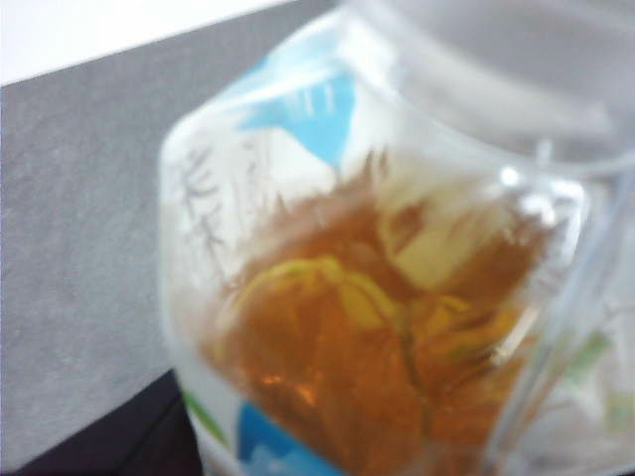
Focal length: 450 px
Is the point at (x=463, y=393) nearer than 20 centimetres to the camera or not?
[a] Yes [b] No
[a]
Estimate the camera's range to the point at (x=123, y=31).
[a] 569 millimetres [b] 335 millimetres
[a]
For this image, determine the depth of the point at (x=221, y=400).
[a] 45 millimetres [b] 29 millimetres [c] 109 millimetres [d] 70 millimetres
[c]
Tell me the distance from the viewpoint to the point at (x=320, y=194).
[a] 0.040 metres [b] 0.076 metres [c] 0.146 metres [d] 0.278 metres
[d]
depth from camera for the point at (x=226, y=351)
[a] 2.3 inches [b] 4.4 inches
[b]
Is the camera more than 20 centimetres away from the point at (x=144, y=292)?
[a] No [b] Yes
[b]
